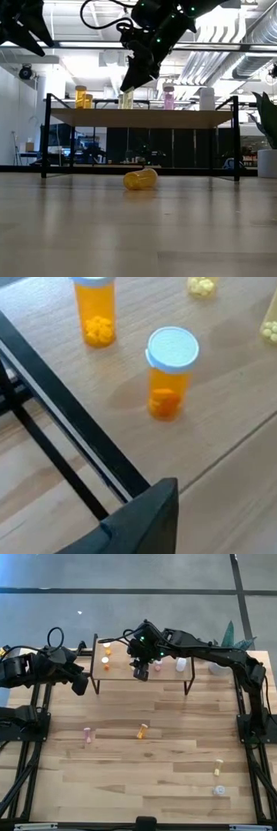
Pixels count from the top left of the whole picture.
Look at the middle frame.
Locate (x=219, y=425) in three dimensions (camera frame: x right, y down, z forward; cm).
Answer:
(5.3, 0.6, 24.0)

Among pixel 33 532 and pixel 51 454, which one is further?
pixel 51 454

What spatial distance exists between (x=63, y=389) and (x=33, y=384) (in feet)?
0.064

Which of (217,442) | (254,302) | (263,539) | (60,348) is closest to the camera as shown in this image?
(217,442)

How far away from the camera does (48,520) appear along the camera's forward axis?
35.7 centimetres

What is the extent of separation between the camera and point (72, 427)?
0.204 meters

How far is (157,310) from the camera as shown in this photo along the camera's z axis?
0.937ft

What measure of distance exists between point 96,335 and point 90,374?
0.027m

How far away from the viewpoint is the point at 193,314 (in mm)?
286

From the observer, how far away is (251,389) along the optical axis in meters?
0.254

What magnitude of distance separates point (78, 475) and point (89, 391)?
0.485 ft

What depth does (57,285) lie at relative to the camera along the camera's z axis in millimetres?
294

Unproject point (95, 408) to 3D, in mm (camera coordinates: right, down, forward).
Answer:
(-26, -4, 245)

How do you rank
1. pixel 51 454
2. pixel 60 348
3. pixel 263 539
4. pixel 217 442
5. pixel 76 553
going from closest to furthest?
pixel 76 553, pixel 217 442, pixel 60 348, pixel 263 539, pixel 51 454

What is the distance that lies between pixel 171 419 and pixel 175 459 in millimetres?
28

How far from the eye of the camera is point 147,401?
0.248 m

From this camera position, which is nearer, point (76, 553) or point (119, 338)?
point (76, 553)

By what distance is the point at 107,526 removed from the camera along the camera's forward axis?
7.5 cm

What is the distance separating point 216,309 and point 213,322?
0.52 inches

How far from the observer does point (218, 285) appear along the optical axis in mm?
301

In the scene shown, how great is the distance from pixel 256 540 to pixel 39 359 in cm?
25.8

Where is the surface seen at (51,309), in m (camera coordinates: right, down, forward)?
(-0.059, -0.074, 0.283)
